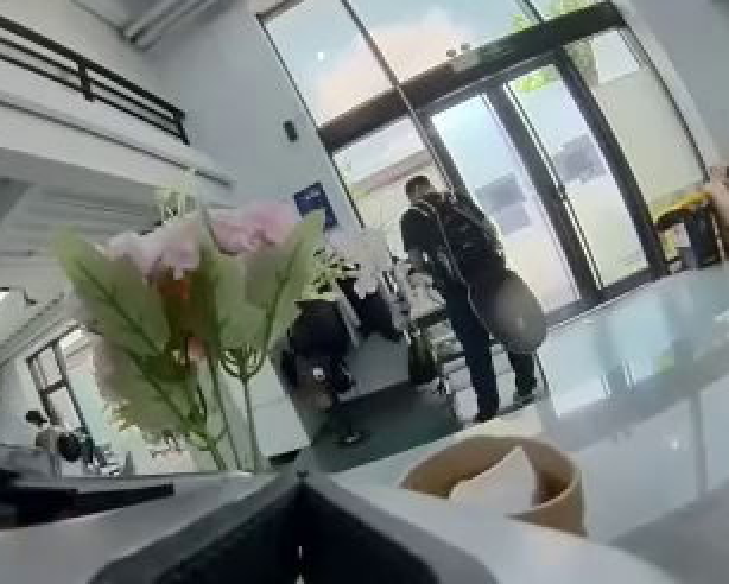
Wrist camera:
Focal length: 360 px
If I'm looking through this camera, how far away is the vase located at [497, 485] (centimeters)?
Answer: 33.2 centimeters
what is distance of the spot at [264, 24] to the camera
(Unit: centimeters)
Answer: 367.9 centimeters
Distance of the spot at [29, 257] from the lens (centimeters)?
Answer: 257.8 centimeters
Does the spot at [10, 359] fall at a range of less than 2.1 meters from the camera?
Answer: Nope
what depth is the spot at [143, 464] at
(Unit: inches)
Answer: 144.8 inches
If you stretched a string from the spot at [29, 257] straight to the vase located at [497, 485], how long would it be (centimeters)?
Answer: 408.1 centimeters
